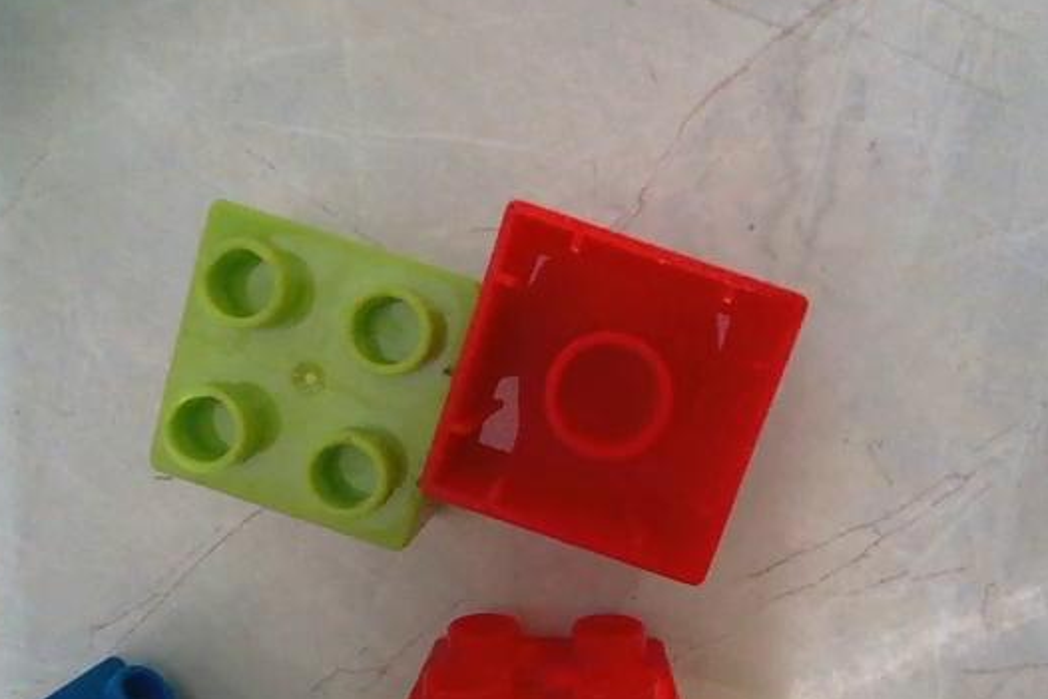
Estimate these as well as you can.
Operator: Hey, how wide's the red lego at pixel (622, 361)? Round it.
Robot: 0.03 m
